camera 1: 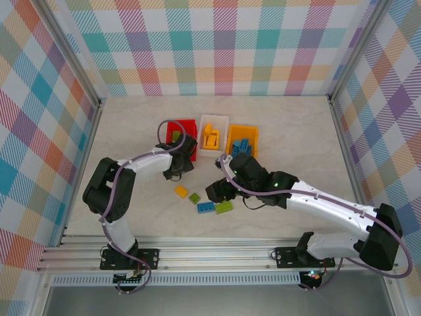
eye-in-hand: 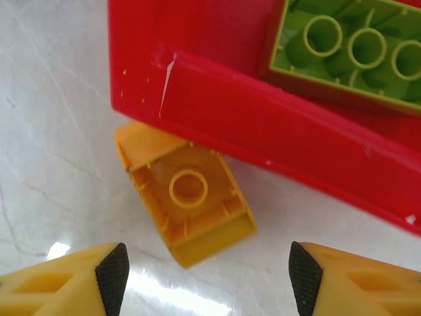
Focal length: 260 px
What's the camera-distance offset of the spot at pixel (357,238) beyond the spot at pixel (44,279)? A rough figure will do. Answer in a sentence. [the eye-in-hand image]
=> The additional distance from the camera to the spot at pixel (357,238), beyond the spot at pixel (44,279), is 5 cm.
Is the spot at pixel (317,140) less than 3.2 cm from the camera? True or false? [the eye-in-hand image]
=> false
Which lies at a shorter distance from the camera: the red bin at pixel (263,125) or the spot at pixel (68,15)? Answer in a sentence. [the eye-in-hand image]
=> Of the red bin at pixel (263,125) and the spot at pixel (68,15), the camera is closer to the red bin at pixel (263,125).
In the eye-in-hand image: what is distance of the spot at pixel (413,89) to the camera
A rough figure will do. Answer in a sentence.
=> The spot at pixel (413,89) has a depth from the camera of 9 cm.
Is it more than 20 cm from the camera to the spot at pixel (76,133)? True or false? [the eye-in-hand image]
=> false
